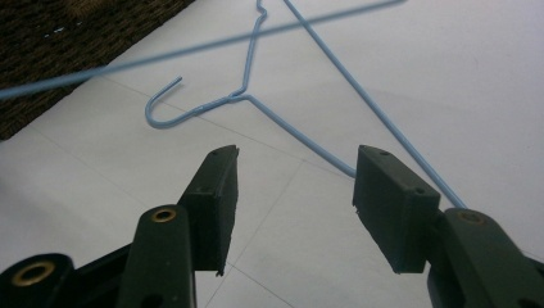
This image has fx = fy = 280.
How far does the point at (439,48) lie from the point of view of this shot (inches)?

~10.6 inches.

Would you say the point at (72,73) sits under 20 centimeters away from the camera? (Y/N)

N.

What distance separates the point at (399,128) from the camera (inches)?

~8.7 inches.

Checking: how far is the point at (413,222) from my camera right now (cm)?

~7.3 centimeters.

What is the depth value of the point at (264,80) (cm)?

~28.3 centimeters.

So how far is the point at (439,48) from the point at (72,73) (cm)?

~39.4 centimeters.

